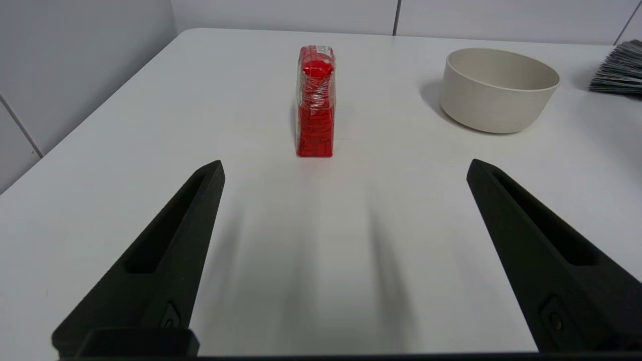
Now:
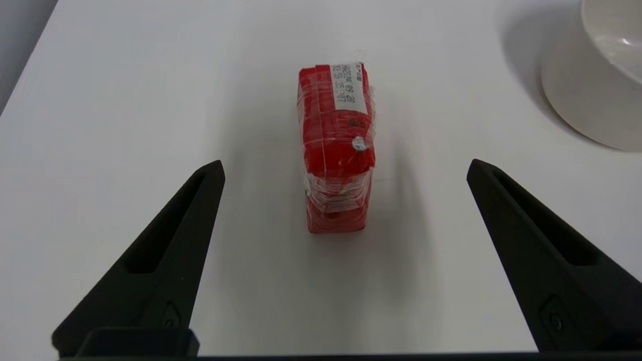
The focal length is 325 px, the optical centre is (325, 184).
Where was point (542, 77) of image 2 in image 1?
[443, 103]
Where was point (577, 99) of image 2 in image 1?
[458, 104]
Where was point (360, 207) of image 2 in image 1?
[328, 115]
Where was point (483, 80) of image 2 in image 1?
[411, 107]
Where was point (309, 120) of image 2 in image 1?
[305, 60]
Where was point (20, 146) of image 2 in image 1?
[120, 115]
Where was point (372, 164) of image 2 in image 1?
[333, 74]
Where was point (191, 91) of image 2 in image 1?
[232, 101]
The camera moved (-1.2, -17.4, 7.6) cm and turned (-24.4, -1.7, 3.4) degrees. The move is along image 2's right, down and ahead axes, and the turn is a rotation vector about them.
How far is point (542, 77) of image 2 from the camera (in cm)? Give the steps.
Match in image 1: (443, 103)
Lens distortion: small
Corrected for the turn = (443, 103) rotated by (24.4, 1.7, -3.4) degrees = (474, -86)
Disparity in y = -86 - 77 = -163 px
Pixels from centre = -86 - 184 = -270 px
Depth = (focal length · move down - pixels from centre · move ahead) / disparity = (325 · (-17.4) - (-270) · 7.6) / (-163) = (-5655 - (-2052)) / (-163) = -3603 / (-163) = 22.1 cm
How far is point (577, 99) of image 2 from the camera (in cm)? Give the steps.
Match in image 1: (458, 104)
Lens distortion: small
Corrected for the turn = (458, 104) rotated by (24.4, 1.7, -3.4) degrees = (493, -86)
Disparity in y = -86 - 99 = -185 px
Pixels from centre = -86 - 184 = -270 px
Depth = (focal length · move down - pixels from centre · move ahead) / disparity = (325 · (-17.4) - (-270) · 7.6) / (-185) = (-5655 - (-2052)) / (-185) = -3603 / (-185) = 19.5 cm
